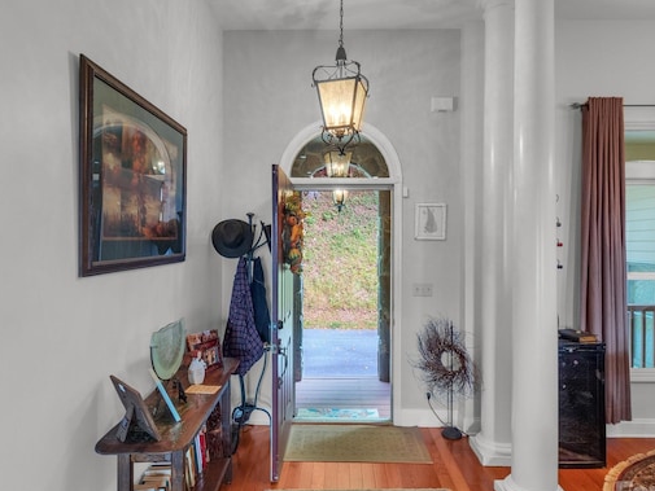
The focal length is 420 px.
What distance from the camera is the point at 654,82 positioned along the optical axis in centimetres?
346

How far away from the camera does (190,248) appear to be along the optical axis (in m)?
2.91

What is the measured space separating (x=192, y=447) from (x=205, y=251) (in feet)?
4.59

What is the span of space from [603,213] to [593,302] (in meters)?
0.70

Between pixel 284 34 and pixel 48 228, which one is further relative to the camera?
pixel 284 34

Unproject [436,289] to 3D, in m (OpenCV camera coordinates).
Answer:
(0.94, 0.38, 3.61)

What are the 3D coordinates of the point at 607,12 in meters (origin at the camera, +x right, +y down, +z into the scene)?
(2.24, -1.87, 3.34)

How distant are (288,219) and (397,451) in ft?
6.32

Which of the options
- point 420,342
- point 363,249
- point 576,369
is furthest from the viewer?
point 363,249

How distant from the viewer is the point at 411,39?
12.0 ft

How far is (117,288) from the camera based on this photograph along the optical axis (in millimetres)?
1913

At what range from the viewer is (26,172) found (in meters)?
1.35

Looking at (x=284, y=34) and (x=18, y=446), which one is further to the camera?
(x=284, y=34)

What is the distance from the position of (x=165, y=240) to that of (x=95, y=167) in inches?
29.9

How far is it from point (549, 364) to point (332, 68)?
9.36 ft

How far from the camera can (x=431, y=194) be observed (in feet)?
11.9

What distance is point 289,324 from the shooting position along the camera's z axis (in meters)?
3.61

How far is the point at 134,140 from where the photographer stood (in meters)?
2.02

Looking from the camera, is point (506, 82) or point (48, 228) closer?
point (48, 228)

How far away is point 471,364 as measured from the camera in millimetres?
3378

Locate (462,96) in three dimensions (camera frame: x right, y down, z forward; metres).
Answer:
(1.14, -1.27, 3.56)

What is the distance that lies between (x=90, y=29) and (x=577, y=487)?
12.0 feet

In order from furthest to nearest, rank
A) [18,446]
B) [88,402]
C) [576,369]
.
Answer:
[576,369] > [88,402] > [18,446]
